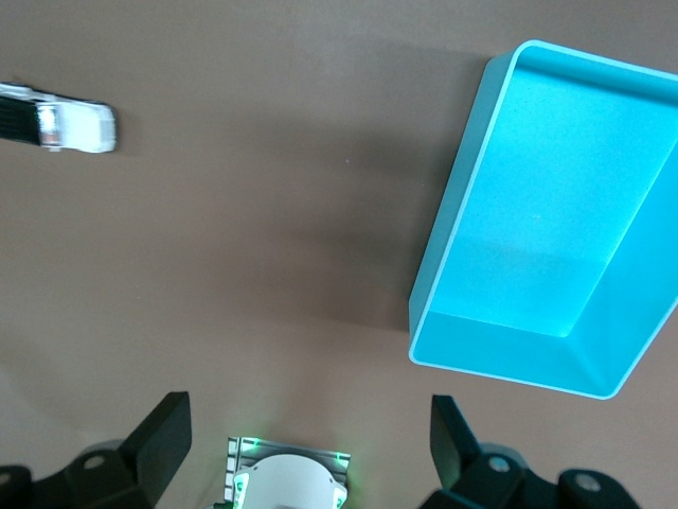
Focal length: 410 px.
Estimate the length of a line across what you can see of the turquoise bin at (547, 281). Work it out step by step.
True span ≈ 32.2 cm
Edges: (523, 382), (604, 58)
Apparent span = sqrt((604 - 523)^2 + (382 - 58)^2) = 334 px
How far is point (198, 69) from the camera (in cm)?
42.0
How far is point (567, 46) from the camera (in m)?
0.397
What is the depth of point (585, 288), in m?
0.508
